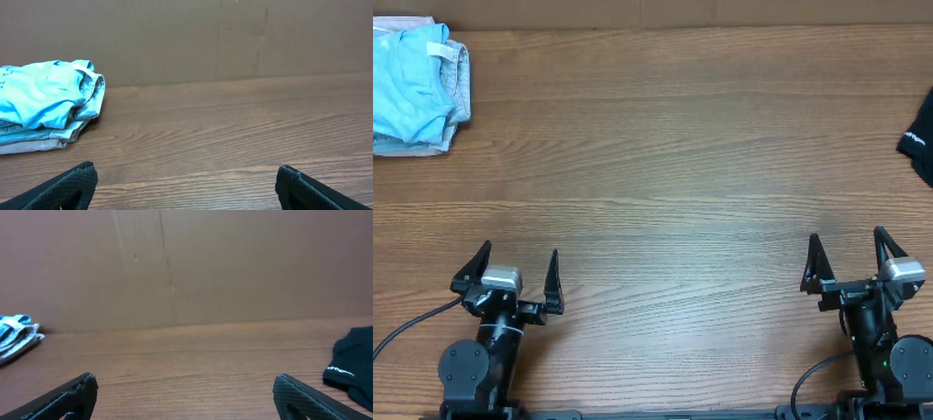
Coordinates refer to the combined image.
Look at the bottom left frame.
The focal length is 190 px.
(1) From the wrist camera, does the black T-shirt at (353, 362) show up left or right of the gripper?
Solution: right
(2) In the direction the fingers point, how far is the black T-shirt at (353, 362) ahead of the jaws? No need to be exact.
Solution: approx. 21 cm
